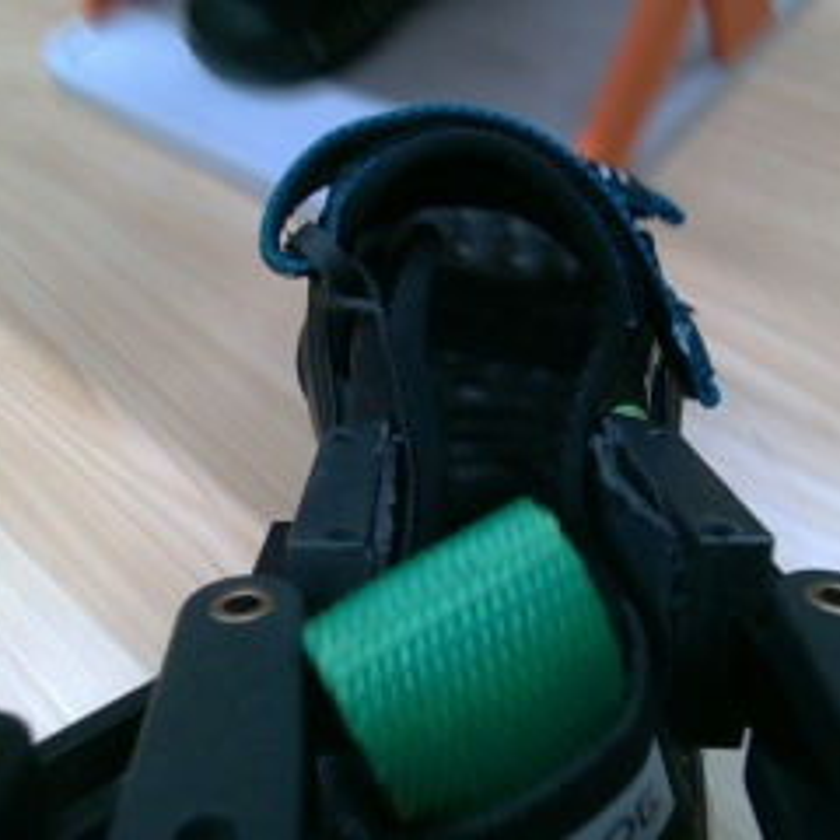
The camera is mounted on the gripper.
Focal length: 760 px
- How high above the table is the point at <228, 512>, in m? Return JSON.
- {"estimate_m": 0.000}
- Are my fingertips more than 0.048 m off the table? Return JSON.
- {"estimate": true}
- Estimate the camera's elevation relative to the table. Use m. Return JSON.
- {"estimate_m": 0.173}
